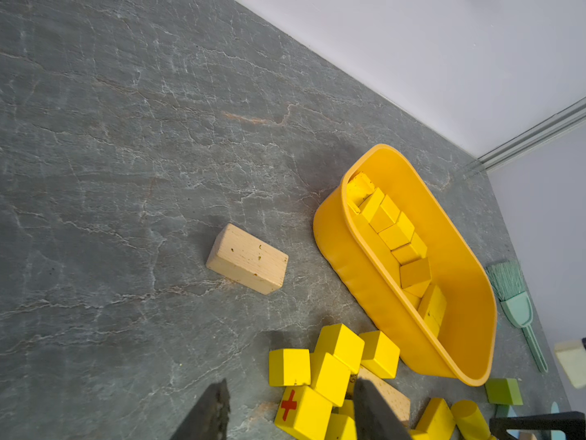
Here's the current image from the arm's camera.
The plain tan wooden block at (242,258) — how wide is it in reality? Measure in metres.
Maybe 0.038 metres.
